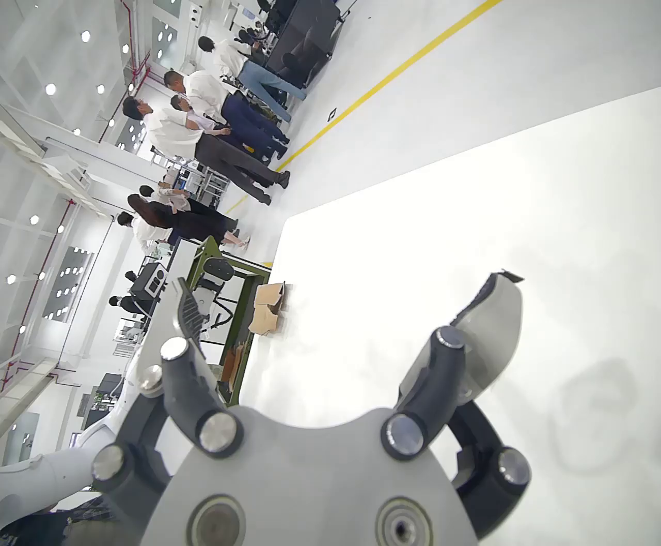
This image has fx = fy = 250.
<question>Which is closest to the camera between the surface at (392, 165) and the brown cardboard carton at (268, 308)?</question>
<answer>The brown cardboard carton at (268, 308)</answer>
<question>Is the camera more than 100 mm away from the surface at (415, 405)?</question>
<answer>No</answer>
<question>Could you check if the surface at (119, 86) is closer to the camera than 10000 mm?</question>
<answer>Yes</answer>
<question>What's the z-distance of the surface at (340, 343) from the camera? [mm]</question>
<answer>451 mm</answer>
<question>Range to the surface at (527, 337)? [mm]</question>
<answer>227 mm</answer>
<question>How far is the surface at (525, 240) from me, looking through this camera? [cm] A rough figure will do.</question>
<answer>25 cm</answer>
